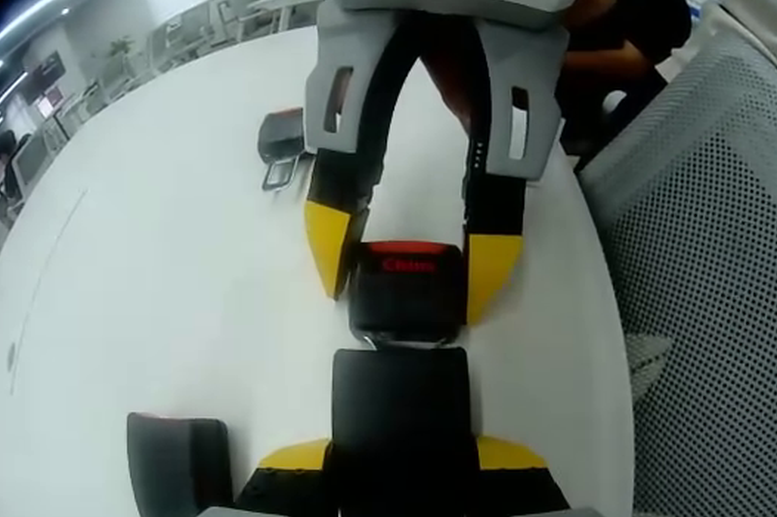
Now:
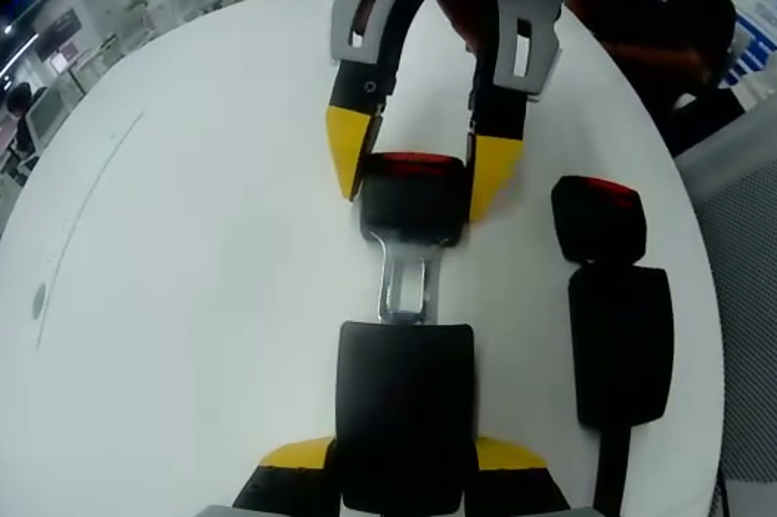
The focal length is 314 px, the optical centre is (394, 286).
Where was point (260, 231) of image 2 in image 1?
[126, 318]
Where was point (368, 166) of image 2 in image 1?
moved
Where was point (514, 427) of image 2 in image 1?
hidden
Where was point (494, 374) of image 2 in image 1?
[256, 454]
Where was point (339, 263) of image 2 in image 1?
[163, 348]
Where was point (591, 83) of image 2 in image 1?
hidden
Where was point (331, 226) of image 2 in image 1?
[164, 316]
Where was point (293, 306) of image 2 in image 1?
[137, 380]
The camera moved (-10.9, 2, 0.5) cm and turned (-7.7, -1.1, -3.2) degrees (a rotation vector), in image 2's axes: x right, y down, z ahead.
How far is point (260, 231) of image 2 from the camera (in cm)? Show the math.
In image 1: (126, 318)
Lens distortion: too large to triangulate
Depth ≈ 15.4 cm
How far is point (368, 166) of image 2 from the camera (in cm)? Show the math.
In image 1: it moved, so can't triangulate
Depth ≈ 14.4 cm
